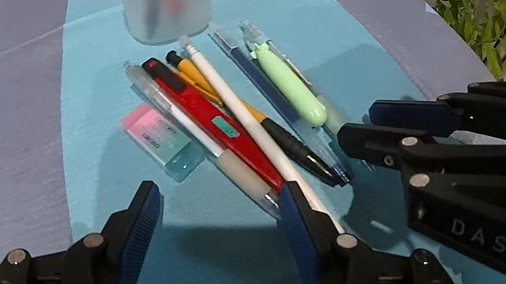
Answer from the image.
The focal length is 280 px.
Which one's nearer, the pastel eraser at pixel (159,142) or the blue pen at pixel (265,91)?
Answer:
the pastel eraser
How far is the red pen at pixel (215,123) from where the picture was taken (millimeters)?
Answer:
148mm
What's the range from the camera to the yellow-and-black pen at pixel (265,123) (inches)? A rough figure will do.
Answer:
6in
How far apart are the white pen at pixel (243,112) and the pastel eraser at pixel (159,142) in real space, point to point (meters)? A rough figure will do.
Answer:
0.05m
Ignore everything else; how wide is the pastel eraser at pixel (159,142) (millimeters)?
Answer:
22mm
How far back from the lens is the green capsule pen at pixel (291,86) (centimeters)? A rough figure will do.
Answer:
15cm
